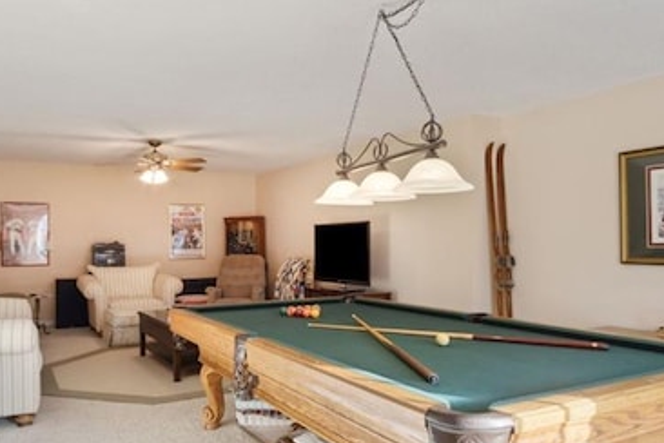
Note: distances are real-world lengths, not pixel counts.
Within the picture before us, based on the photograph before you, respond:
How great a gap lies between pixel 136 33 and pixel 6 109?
7.52 feet

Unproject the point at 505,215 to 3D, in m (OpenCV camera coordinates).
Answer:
(1.54, -0.05, 4.95)

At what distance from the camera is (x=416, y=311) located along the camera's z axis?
3.33m

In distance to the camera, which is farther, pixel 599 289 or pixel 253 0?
pixel 599 289

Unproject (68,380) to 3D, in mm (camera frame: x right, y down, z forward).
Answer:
(-2258, 1362, 4645)

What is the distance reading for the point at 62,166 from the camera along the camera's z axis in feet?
24.6

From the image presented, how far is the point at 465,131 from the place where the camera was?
16.6 feet

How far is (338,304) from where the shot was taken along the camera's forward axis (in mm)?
3863

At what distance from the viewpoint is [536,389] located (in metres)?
1.65

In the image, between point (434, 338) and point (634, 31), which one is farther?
point (634, 31)

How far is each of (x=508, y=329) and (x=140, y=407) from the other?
2651 mm

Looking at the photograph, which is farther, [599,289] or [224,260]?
[224,260]

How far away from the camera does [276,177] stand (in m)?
8.26

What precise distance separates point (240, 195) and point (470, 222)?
4643 mm

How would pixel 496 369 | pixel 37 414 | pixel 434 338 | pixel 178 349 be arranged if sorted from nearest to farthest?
pixel 496 369 < pixel 434 338 < pixel 37 414 < pixel 178 349

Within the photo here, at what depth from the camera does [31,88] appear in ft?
13.1

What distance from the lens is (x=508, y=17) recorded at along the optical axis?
2.88m

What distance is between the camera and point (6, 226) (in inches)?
282

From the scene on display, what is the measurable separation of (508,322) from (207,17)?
216 centimetres

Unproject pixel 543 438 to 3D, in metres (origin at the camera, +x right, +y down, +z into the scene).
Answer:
(0.54, 0.55, 1.40)

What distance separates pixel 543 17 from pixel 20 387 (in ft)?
12.5

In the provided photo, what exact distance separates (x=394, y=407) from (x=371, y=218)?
4819mm

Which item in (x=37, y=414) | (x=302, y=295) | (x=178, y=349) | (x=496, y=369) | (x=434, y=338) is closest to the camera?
(x=496, y=369)
